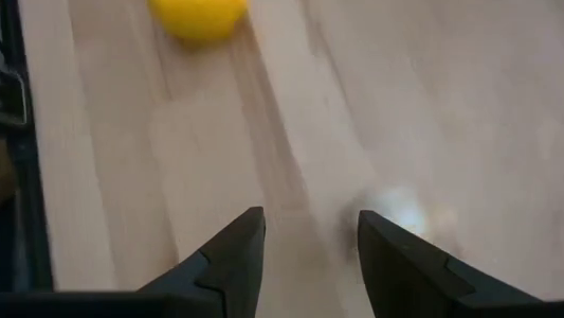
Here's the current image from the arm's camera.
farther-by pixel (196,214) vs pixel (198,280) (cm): 17.0
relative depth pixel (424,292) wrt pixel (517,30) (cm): -15.7
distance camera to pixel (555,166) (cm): 20.4
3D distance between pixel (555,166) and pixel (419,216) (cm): 8.5
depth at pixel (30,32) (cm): 28.5
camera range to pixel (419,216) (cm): 21.1
